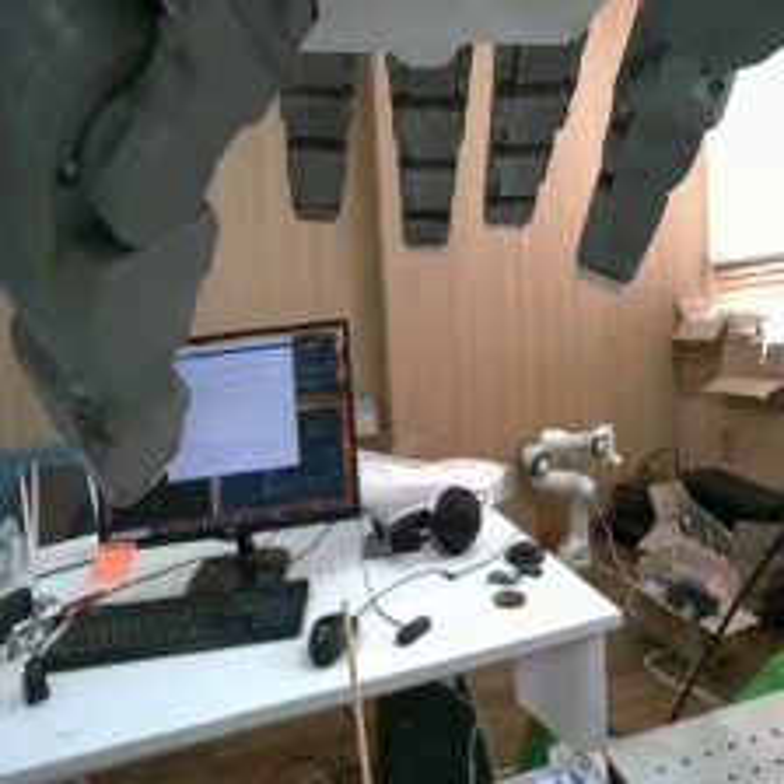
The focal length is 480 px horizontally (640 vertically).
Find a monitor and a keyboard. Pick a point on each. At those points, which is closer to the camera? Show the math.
Monitor: at (267, 439), depth ≈ 101.2 cm
Keyboard: at (271, 610), depth ≈ 85.3 cm
Compare the depths: 85.3 < 101.2
Closer: keyboard
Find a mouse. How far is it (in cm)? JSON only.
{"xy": [327, 642], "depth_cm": 73.0}
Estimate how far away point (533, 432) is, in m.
2.860
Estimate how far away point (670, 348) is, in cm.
310.0
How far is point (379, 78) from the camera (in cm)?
264.4
